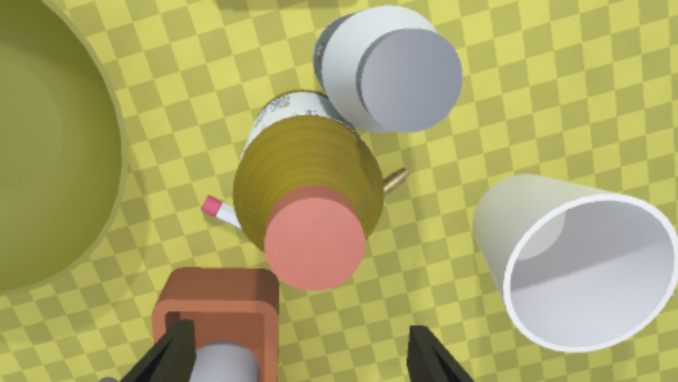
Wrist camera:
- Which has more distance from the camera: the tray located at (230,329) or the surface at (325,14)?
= tray located at (230,329)
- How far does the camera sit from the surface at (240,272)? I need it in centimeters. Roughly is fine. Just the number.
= 32
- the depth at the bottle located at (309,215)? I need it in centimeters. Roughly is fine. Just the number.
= 15
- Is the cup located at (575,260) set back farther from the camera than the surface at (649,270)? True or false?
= True
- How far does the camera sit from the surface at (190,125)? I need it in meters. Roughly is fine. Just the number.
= 0.29
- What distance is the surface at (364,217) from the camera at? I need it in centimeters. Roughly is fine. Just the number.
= 18
